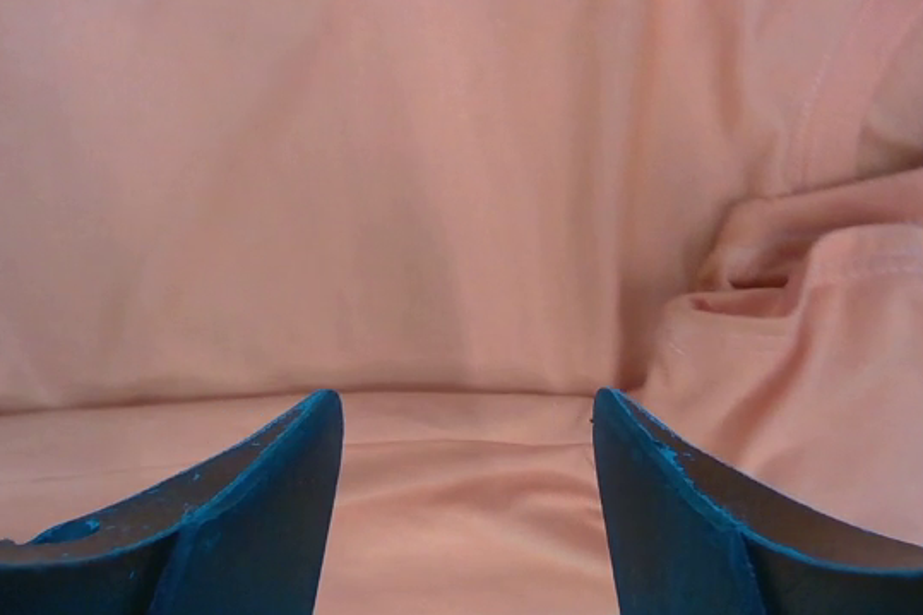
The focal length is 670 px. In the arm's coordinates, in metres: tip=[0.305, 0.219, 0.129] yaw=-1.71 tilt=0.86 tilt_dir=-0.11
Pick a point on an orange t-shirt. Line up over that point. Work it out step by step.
Orange t-shirt: pixel (458, 161)
Spot straight below the gripper: (480, 361)
Offset right in the picture ≈ -0.009 m
Offset up in the picture ≈ 0.076 m
Picture right, in the arm's axes = (cos(yaw), sin(yaw)) = (cos(-1.71), sin(-1.71)) = (-0.139, -0.990)
Picture up, in the arm's axes = (-sin(yaw), cos(yaw)) = (0.990, -0.139)
Move = offset right × picture right + offset up × picture up = -0.009 × (-0.139, -0.990) + 0.076 × (0.990, -0.139) = (0.076, -0.002) m
Goal = tip + move = (0.305, 0.219) + (0.076, -0.002) = (0.381, 0.217) m
Distance to move = √(0.076² + (-0.002)²) = 0.076 m
Already lined up (within 0.02 m)? 0.076 ≥ 0.02, so no
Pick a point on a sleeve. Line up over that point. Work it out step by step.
Sleeve: pixel (838, 358)
Spot straight below the gripper: (480, 361)
Offset right in the picture ≈ 0.122 m
Offset up in the picture ≈ 0.005 m
Picture right, in the arm's axes = (cos(yaw), sin(yaw)) = (cos(-1.71), sin(-1.71)) = (-0.139, -0.990)
Picture up, in the arm's axes = (-sin(yaw), cos(yaw)) = (0.990, -0.139)
Move = offset right × picture right + offset up × picture up = 0.122 × (-0.139, -0.990) + 0.005 × (0.990, -0.139) = (-0.012, -0.121) m
Goal = tip + move = (0.305, 0.219) + (-0.012, -0.121) = (0.293, 0.098) m
Distance to move = √((-0.012)² + (-0.121)²) = 0.122 m
Already lined up (within 0.02 m)? 0.122 ≥ 0.02, so no
